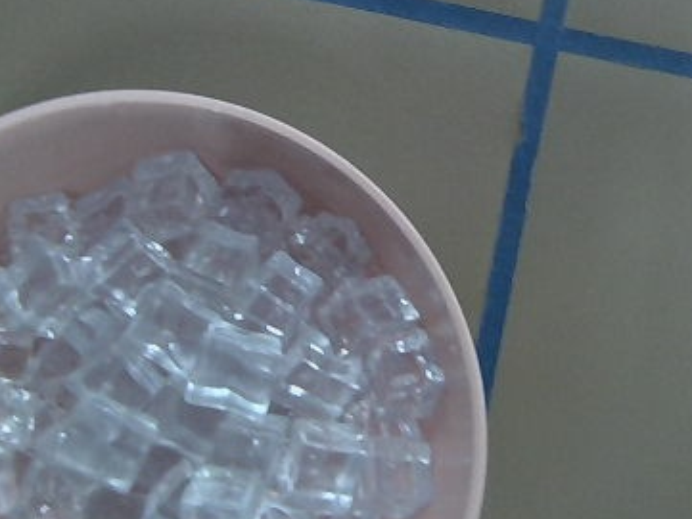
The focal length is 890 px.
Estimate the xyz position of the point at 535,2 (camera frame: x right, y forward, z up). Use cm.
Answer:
(7.8, 35.3, 10.5)

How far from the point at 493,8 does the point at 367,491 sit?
0.638ft

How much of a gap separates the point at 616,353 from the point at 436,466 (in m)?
0.10

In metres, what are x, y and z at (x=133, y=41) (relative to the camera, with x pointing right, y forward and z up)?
(-0.085, 0.359, 0.088)

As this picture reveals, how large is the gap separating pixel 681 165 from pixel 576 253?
0.186 feet

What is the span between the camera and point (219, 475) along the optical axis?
30.8 cm

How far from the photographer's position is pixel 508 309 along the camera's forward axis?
357 mm

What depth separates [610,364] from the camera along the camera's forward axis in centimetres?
35.6

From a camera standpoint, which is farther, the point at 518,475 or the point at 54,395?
the point at 518,475

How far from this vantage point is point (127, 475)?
312 mm

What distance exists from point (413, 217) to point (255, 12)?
0.10 metres

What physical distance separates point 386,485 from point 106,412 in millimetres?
97

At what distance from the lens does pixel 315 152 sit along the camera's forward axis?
0.26m

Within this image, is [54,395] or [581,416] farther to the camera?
[581,416]

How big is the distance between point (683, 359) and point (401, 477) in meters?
0.13

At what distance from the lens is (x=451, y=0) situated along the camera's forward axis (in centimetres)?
35.4

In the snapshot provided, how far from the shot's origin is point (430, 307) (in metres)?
0.28

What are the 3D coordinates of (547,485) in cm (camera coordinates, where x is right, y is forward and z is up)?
(8.1, 35.8, -9.1)

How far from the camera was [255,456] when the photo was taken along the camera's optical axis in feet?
1.00

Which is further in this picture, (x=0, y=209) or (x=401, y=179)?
(x=401, y=179)

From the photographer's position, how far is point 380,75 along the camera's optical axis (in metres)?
0.36
